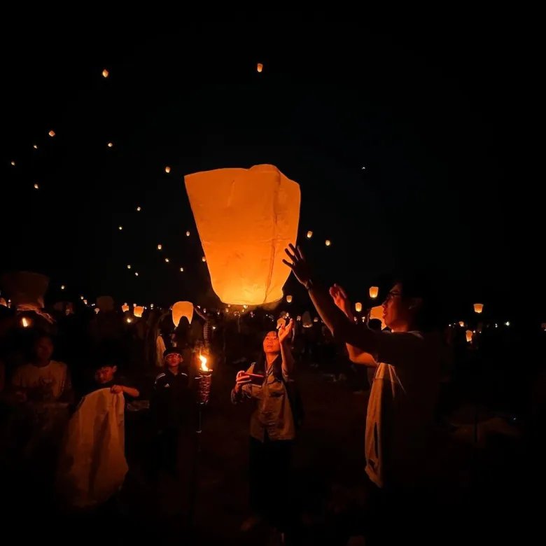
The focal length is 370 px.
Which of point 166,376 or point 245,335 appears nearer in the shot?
point 166,376

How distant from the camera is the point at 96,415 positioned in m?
3.91

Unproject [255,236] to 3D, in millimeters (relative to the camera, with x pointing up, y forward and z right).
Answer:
(232, 2404, -111)

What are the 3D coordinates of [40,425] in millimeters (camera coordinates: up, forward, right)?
(-1646, 4012, -2504)

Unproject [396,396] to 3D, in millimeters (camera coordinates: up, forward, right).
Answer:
(-687, 2072, 687)

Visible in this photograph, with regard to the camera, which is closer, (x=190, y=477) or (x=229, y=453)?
(x=190, y=477)

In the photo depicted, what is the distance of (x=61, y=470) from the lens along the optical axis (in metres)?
3.72

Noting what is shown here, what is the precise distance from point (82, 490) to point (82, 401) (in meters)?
0.84

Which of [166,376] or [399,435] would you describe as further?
[166,376]

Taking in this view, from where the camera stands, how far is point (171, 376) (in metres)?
4.98

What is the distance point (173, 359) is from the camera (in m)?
4.96

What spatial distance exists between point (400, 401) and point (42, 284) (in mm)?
7265

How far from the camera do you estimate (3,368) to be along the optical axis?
4.00m

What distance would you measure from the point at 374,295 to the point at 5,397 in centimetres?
1060

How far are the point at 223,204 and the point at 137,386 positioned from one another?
8.68m

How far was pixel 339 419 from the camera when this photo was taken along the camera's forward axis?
821 centimetres

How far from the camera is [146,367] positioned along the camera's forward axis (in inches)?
473

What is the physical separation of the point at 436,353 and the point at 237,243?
1.37 metres

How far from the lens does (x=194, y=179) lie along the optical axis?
8.10ft

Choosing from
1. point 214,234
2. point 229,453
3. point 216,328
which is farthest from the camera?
point 216,328

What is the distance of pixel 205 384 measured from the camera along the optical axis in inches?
114

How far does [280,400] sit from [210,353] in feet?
4.04

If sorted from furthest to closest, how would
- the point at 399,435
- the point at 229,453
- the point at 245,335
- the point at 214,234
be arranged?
the point at 245,335 → the point at 229,453 → the point at 214,234 → the point at 399,435
